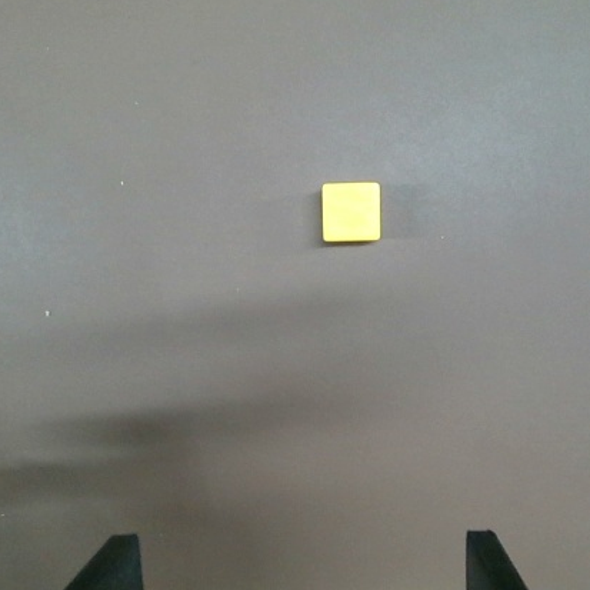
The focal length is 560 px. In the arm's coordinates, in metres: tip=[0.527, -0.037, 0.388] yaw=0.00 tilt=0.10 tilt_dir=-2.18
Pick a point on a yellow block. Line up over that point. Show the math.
Yellow block: at (352, 213)
Where the gripper would land: (348, 323)
Error right in the picture ≈ 0.006 m
Error up in the picture ≈ 0.105 m
Picture right, in the arm's axes = (cos(yaw), sin(yaw)) = (cos(0.00), sin(0.00)) = (1.000, 0.000)
Picture up, in the arm's axes = (-sin(yaw), cos(yaw)) = (0.000, 1.000)
Move = error right × picture right + error up × picture up = 0.006 × (1.000, 0.000) + 0.105 × (0.000, 1.000) = (0.006, 0.105) m
Target = tip + move = (0.527, -0.037) + (0.006, 0.105) = (0.533, 0.068) m
Length of the move = √(0.006² + 0.105²) = 0.105 m
Already lined up (within 0.02 m)? 0.105 ≥ 0.02, so no
